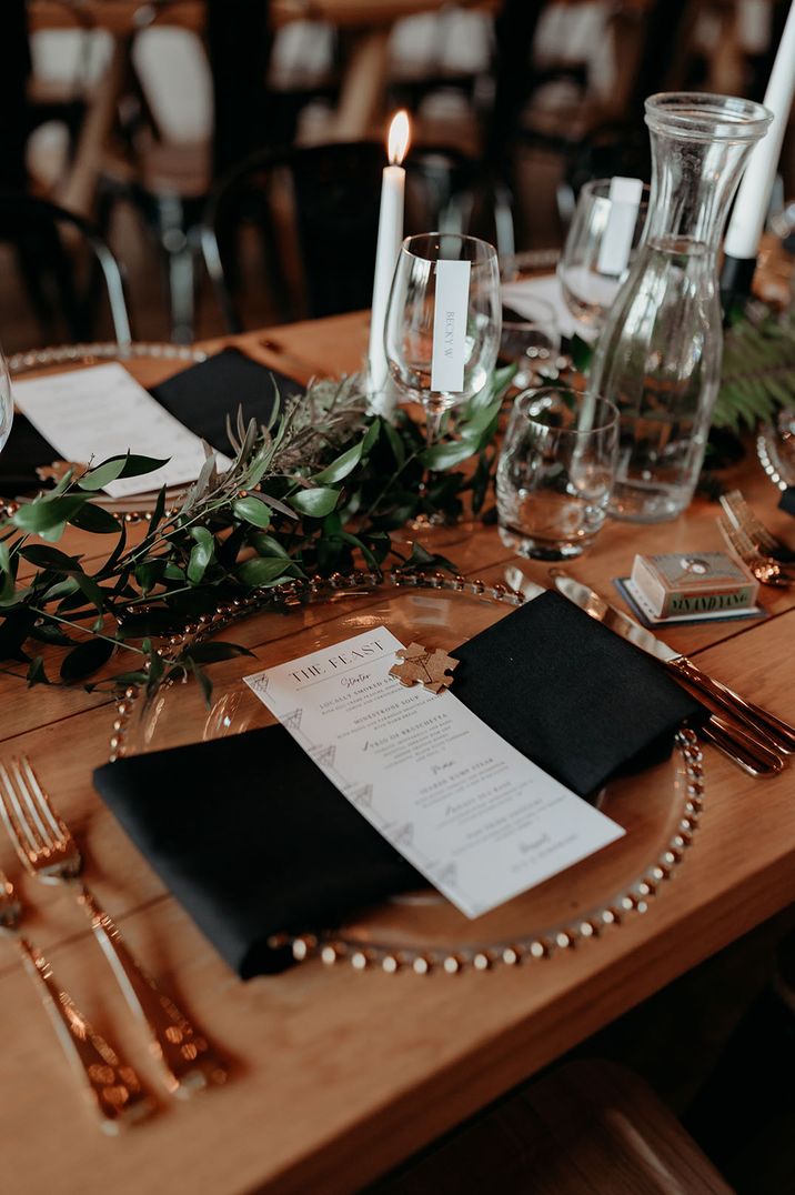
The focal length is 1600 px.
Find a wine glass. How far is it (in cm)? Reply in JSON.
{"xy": [443, 323], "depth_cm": 96.2}
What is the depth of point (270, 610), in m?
0.94
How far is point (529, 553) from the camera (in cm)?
102.4
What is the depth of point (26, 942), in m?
0.73
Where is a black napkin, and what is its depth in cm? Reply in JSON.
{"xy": [320, 842], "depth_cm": 76.9}
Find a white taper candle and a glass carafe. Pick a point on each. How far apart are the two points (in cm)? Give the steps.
White taper candle: at (386, 262), depth ≈ 99.8 cm
Glass carafe: at (672, 303), depth ≈ 104.5 cm
Difference across the image ≈ 18.7 cm
Depth difference = 104.5 − 99.8 = 4.7 cm
Distance = √(difference across the image² + depth difference²) = √(18.7² + 4.7²) = 19.3 cm
